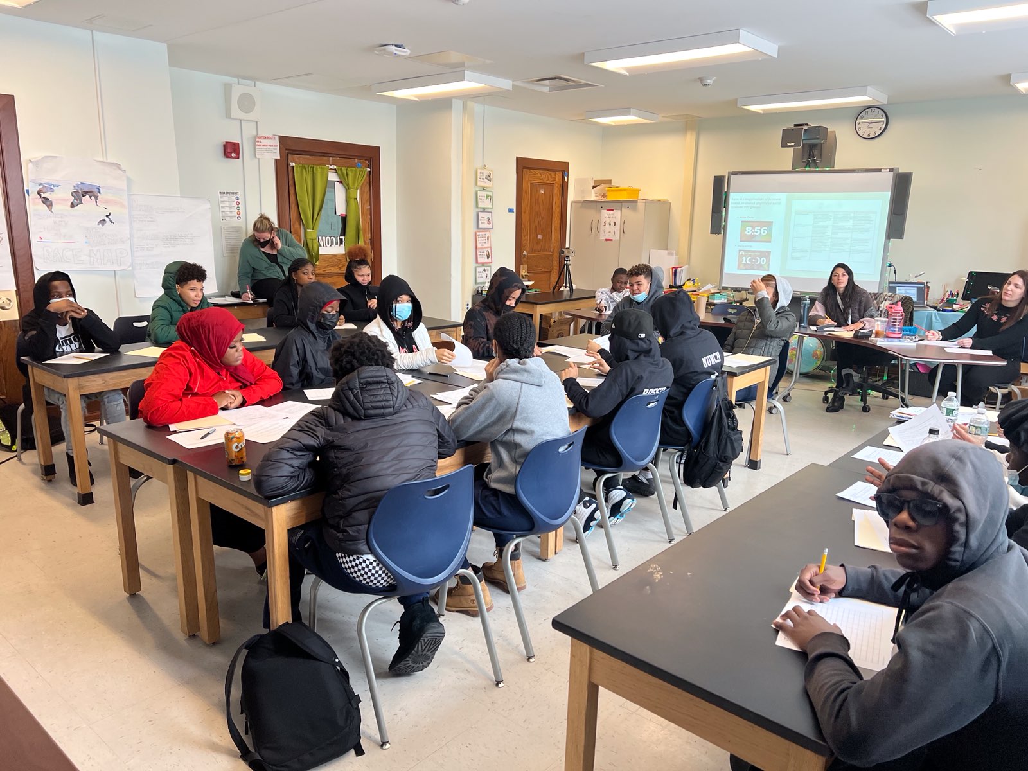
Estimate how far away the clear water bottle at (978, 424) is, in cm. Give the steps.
Edges: (983, 402), (974, 435)
Actual size ≈ 12.0 cm
Apparent size = √((983 - 974)² + (435 - 402)²) = 34 px
Focal length ≈ 710 px
Distance from the camera = focal length · actual size / apparent size = 710 · 12.0 / 34 = 250.6 cm
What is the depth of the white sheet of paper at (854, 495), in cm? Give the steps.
Edges: (837, 493), (874, 506)
Actual size ≈ 11.6 cm
Apparent size = √((874 - 837)² + (506 - 493)²) = 39 px
Distance from the camera = focal length · actual size / apparent size = 710 · 11.6 / 39 = 211.2 cm
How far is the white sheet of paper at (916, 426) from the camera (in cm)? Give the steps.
Edges: (897, 444), (945, 419)
Actual size ≈ 20.0 cm
Apparent size = √((945 - 897)² + (444 - 419)²) = 54 px
Distance from the camera = focal length · actual size / apparent size = 710 · 20.0 / 54 = 263.0 cm
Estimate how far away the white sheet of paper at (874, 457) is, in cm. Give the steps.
Edges: (852, 456), (904, 453)
Actual size ≈ 17.8 cm
Apparent size = √((904 - 852)² + (456 - 453)²) = 52 px
Distance from the camera = focal length · actual size / apparent size = 710 · 17.8 / 52 = 243.0 cm
